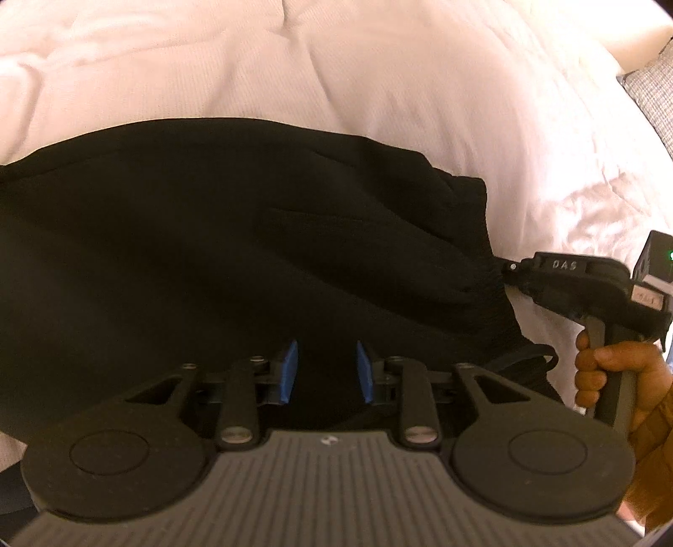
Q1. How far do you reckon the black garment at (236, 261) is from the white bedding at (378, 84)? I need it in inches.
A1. 7.4 inches.

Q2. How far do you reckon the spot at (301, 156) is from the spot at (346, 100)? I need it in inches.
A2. 3.0 inches.

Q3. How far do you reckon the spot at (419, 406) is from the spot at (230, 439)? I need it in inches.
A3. 1.8 inches.

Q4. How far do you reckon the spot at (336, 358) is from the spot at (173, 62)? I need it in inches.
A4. 11.4 inches.

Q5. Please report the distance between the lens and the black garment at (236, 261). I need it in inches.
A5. 7.4 inches.

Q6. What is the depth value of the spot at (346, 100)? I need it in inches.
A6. 9.1 inches.

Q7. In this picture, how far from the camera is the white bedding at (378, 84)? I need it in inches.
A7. 9.1 inches.

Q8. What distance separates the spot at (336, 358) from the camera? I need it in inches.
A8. 7.4 inches.

